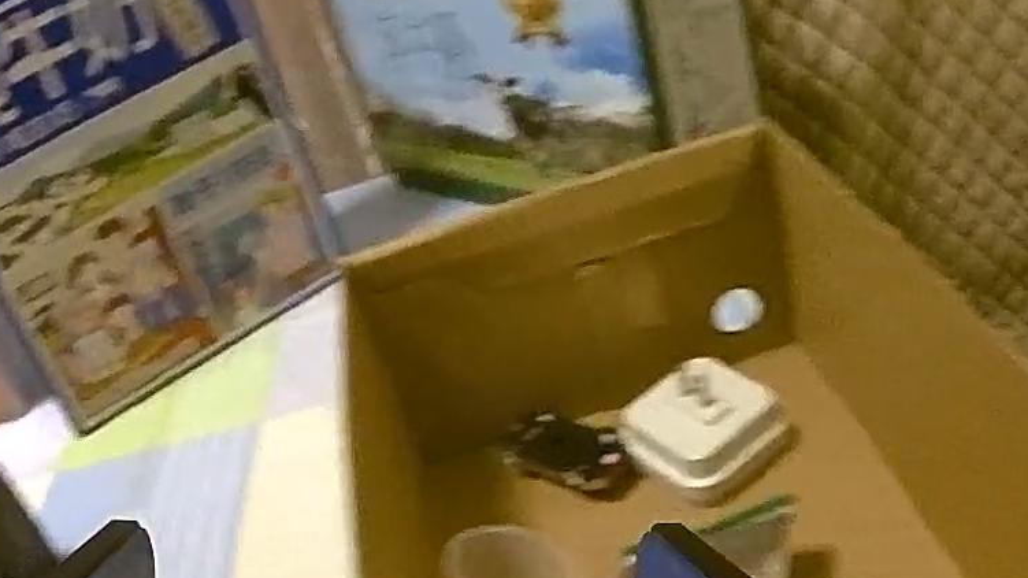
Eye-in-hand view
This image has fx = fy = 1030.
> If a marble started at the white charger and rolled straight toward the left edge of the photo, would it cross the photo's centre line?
yes
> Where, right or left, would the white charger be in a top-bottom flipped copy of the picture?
right
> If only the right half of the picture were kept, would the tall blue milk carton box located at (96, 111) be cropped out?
yes
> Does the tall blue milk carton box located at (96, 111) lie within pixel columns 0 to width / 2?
yes
